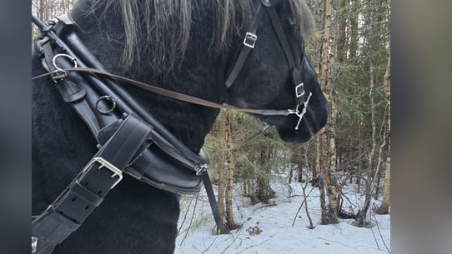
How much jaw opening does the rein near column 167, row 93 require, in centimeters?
1.6 centimeters
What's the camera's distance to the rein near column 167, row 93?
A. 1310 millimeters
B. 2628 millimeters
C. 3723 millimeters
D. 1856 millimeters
A.
